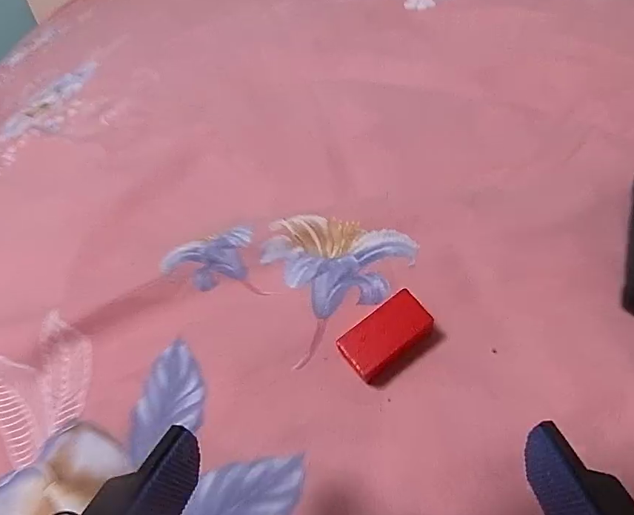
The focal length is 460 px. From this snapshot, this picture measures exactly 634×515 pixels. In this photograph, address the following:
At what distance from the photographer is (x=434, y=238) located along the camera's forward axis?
23.0 centimetres

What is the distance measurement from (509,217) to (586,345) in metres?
0.083

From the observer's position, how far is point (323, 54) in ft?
1.331

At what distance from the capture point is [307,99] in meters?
0.354

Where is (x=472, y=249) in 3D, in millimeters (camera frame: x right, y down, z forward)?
(78, -5, 222)

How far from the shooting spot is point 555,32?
35.6 centimetres

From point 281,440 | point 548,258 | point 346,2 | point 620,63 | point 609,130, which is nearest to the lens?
point 281,440

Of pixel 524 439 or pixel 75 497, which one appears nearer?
pixel 524 439

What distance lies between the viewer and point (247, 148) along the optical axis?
0.327 m

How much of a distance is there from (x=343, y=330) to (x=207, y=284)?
0.267 ft

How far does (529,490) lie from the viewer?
146 mm

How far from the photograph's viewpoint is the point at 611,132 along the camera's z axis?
0.257 meters

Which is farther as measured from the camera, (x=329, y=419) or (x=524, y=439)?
(x=329, y=419)

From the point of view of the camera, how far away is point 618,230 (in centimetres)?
20.9

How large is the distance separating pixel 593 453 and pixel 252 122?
0.321 meters

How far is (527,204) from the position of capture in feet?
0.764

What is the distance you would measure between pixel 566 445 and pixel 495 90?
292 millimetres

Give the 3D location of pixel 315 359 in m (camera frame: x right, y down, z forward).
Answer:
(-0.001, 0.047, 0.204)

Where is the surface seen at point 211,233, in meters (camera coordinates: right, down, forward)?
(-0.064, -0.015, 0.273)

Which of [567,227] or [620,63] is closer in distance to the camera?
[567,227]

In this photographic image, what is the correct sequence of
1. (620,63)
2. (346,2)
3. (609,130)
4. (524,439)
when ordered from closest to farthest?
1. (524,439)
2. (609,130)
3. (620,63)
4. (346,2)

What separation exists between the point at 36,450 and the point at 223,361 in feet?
0.430

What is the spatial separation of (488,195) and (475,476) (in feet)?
0.506
